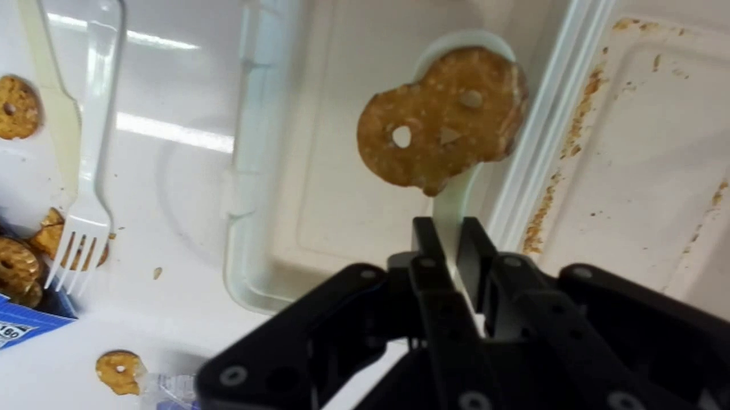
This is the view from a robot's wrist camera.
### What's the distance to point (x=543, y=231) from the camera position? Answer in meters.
0.268 meters

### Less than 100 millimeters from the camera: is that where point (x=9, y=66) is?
No

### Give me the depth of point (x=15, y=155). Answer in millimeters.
255 millimeters

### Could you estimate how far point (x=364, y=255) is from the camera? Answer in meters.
0.273 meters

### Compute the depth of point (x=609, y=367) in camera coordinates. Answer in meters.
0.076 meters

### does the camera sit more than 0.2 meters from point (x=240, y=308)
Yes

